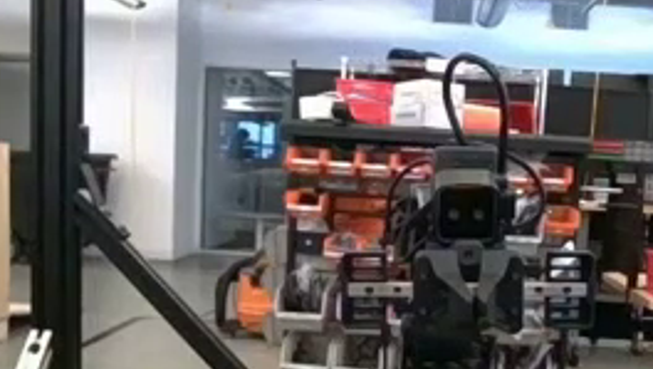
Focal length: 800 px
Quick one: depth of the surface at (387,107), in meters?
2.640 m

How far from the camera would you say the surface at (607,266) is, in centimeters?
266.6 cm

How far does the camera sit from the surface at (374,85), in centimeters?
270.5 cm

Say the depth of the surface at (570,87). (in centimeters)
433.7 cm

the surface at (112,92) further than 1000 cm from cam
no

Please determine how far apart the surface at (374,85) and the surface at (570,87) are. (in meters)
2.018 m

